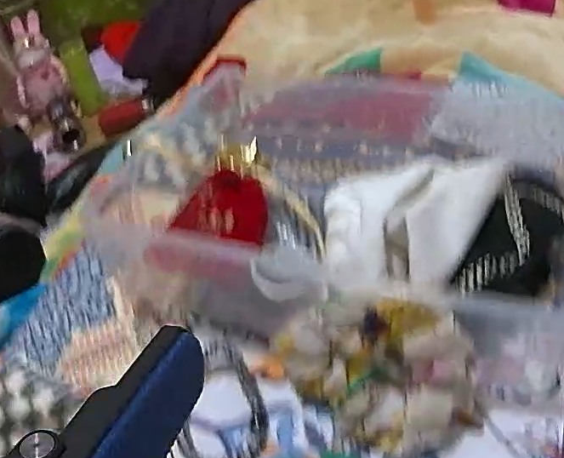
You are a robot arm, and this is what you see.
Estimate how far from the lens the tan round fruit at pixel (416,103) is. tan round fruit not visible
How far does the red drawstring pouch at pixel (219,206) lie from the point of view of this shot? 0.284 m
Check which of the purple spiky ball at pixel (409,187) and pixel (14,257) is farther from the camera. not in this picture
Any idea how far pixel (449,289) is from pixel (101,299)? 0.227 m
